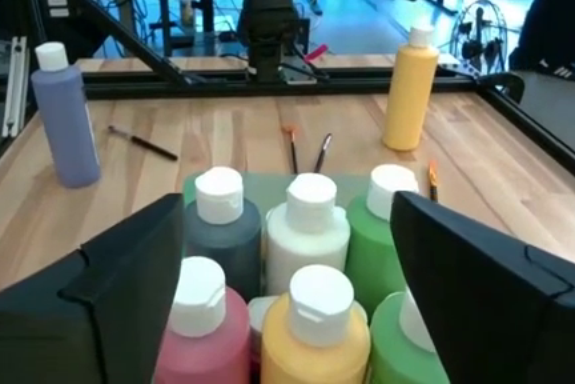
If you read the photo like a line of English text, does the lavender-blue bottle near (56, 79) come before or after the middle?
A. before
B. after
A
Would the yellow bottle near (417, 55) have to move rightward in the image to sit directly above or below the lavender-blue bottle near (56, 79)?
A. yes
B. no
B
